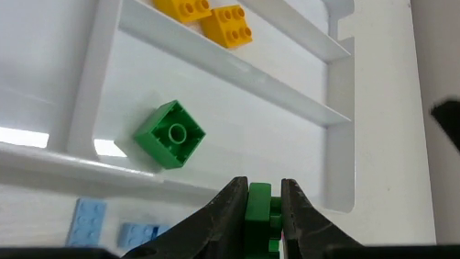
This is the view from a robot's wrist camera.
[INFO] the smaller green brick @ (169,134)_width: 36 millimetres
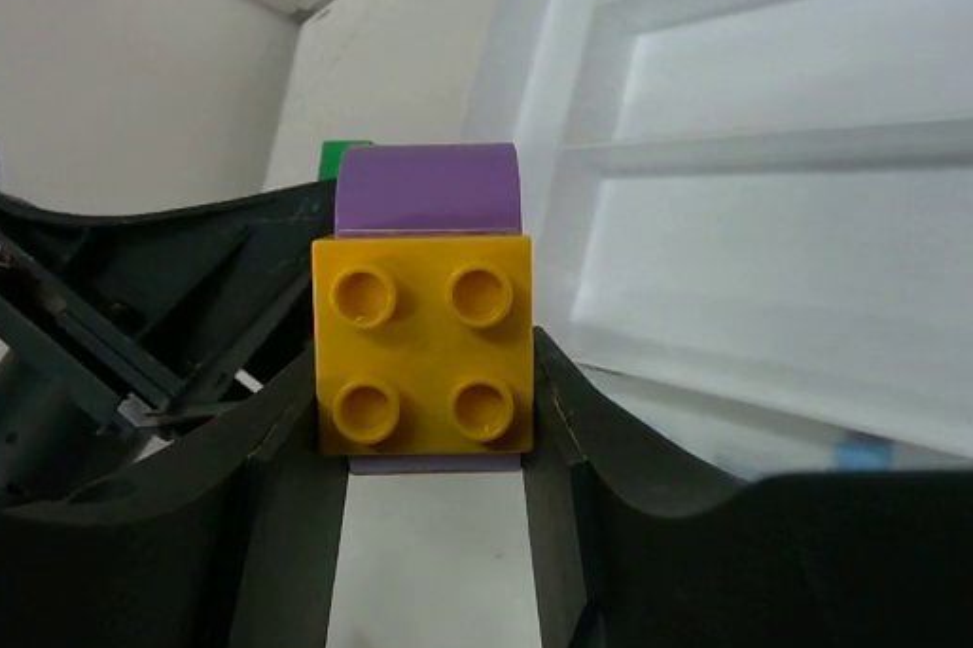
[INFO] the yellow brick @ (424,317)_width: 32 millimetres
